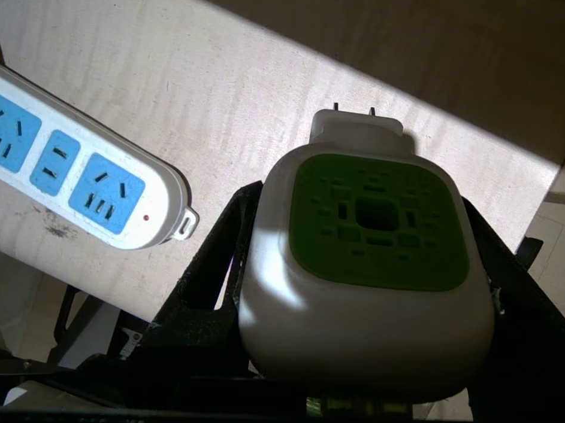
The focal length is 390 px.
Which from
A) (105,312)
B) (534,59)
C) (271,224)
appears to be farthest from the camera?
(105,312)

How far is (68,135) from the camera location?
236 millimetres

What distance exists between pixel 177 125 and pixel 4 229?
13.5 centimetres

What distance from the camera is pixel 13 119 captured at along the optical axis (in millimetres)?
240

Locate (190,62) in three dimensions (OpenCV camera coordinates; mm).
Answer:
(-56, -92, 244)

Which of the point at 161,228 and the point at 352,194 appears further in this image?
the point at 161,228

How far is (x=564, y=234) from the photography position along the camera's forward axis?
87.5 cm

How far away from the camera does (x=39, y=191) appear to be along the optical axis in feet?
0.783

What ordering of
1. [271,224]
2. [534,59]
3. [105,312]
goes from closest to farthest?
[271,224], [534,59], [105,312]

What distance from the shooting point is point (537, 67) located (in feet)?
0.679

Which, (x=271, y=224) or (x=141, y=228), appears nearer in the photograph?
(x=271, y=224)

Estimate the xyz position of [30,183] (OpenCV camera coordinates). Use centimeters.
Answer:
(-14.7, -1.6, 24.0)

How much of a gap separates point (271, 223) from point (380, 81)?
170 millimetres

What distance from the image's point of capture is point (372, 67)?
8.78 inches

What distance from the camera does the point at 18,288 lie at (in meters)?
1.133

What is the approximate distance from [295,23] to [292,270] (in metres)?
0.197

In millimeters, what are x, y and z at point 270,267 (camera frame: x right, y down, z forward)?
(-2, 11, 78)

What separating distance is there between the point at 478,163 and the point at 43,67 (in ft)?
0.906

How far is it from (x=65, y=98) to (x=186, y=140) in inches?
3.28

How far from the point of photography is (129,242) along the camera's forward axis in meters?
0.235

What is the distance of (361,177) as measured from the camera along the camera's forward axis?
94mm
